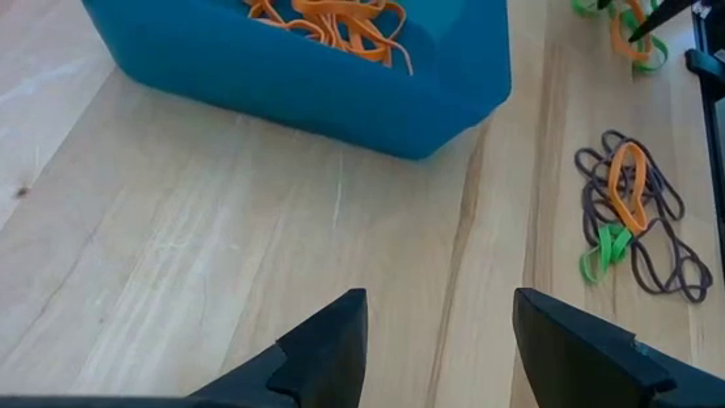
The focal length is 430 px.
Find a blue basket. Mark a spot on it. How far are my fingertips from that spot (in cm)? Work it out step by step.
Where the fingertips would meet: at (440, 313), depth: about 11.0 cm
Blue basket: at (306, 66), depth: about 17.3 cm
Forward = object depth - fingertip depth = 17.3 - 11.0 = 6.3 cm
Right of the fingertips: about -4.9 cm
Down from the fingertips: about -9.0 cm
Straight-line distance = sqrt(forward^2 + right^2 + down^2) = sqrt(6.3^2 + (-4.9)^2 + (-9.0)^2) = 12.0 cm
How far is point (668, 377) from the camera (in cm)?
6.2
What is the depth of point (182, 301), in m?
0.176
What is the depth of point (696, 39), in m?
0.441
